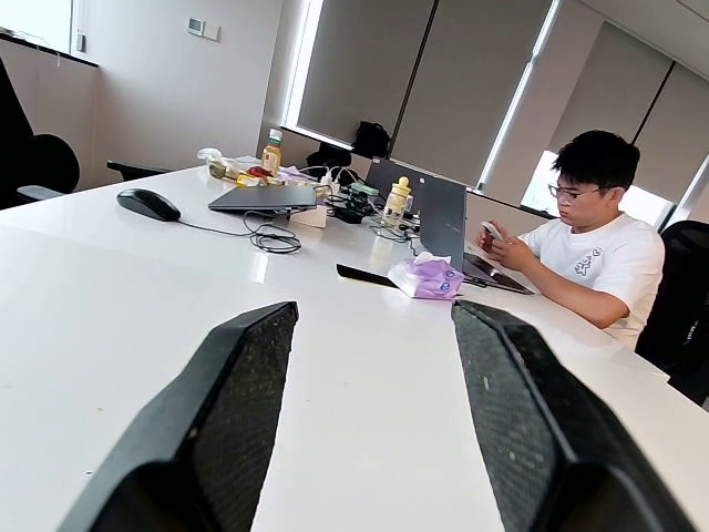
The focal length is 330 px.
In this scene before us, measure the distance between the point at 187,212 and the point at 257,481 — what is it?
708mm

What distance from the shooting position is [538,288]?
0.994 metres

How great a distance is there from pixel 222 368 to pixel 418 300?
577 millimetres

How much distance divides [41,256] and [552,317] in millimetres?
922

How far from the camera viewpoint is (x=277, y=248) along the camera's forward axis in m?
0.638

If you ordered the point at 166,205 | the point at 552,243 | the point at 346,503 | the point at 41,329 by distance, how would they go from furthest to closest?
1. the point at 552,243
2. the point at 166,205
3. the point at 41,329
4. the point at 346,503

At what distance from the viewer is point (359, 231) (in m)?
1.031

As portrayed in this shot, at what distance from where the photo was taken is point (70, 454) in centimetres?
19.5

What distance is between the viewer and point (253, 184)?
1.024 metres

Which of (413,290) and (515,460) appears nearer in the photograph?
(515,460)

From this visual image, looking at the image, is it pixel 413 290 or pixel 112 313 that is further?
pixel 413 290

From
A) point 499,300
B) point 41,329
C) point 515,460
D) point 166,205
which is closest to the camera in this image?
point 515,460

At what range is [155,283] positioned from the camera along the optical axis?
39.4cm

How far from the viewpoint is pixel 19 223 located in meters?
0.418

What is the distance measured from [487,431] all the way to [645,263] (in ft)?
3.643

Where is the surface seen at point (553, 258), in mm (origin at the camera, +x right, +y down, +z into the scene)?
(638, -100, 1156)

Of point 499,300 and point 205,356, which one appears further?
point 499,300

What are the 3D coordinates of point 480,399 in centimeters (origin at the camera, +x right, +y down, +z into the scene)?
(2.7, 2.7, 8.1)

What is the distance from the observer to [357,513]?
0.712 feet

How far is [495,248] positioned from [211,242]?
33.33 inches

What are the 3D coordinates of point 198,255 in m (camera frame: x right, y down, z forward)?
(-0.251, -0.049, 0.502)

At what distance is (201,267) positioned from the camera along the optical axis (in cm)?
46.9

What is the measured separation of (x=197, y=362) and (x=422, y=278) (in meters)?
0.580
